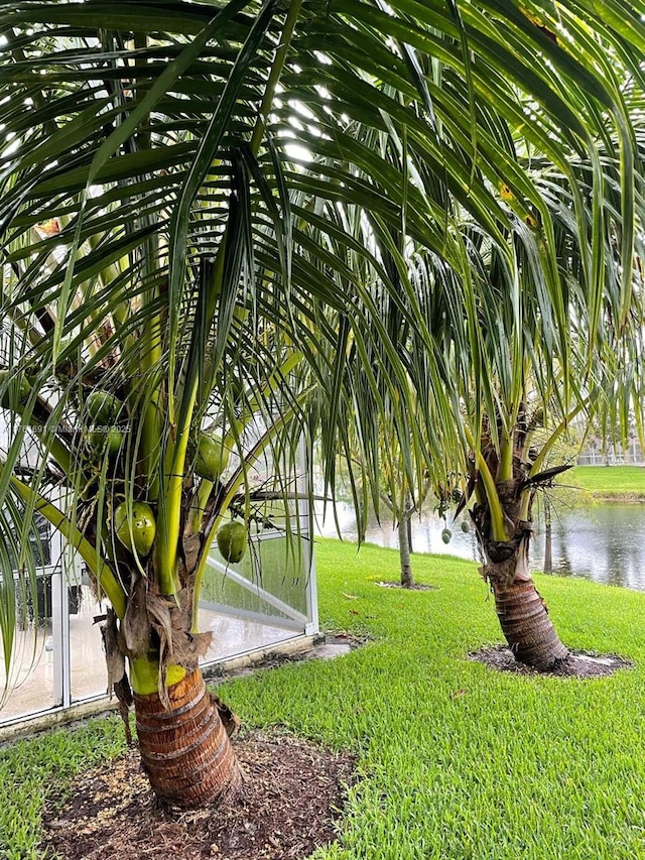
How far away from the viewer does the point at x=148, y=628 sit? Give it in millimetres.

That's 2981 mm.

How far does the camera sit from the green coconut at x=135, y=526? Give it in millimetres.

I'd estimate 2810 mm.

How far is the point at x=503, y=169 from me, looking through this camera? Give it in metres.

It's 1.655 m away.

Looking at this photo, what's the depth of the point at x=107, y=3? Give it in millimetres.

Maybe 1506 mm.

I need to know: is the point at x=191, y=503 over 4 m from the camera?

no

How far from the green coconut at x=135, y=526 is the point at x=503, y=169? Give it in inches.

Best guess: 74.5 in.

